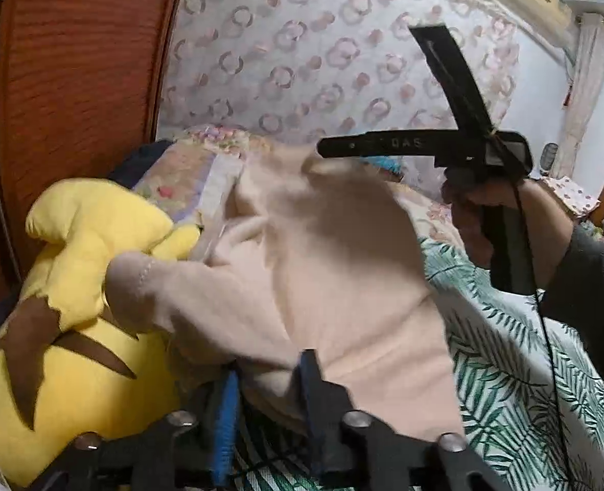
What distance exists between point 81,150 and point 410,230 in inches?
29.66

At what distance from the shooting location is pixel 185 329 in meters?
0.10

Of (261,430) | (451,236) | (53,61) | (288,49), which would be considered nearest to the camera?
(261,430)

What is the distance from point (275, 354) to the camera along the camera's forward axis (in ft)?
0.34

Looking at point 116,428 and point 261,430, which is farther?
point 116,428

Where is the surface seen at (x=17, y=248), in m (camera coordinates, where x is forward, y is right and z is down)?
(0.430, -0.549, -0.014)

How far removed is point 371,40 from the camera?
62.86 inches

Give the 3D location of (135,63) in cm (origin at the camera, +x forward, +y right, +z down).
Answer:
(72.5, -46.7, -56.0)

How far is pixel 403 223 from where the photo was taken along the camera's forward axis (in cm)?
22.4

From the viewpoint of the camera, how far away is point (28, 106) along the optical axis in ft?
1.22

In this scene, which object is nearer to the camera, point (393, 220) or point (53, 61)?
point (393, 220)

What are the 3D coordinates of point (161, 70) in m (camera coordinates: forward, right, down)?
(0.912, -0.468, -0.634)

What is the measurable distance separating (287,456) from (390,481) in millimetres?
84

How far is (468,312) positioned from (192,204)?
577mm

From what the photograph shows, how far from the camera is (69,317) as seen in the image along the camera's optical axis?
192mm

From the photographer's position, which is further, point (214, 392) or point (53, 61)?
point (53, 61)

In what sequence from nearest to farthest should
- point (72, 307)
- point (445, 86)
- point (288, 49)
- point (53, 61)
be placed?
point (72, 307) < point (445, 86) < point (53, 61) < point (288, 49)

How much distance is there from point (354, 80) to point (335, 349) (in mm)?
1958

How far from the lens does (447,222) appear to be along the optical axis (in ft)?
4.21

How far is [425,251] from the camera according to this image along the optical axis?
32.9 cm

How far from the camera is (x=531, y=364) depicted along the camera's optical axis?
0.23 m

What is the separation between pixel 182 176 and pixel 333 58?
1.43 m

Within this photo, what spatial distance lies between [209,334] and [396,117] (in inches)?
81.59
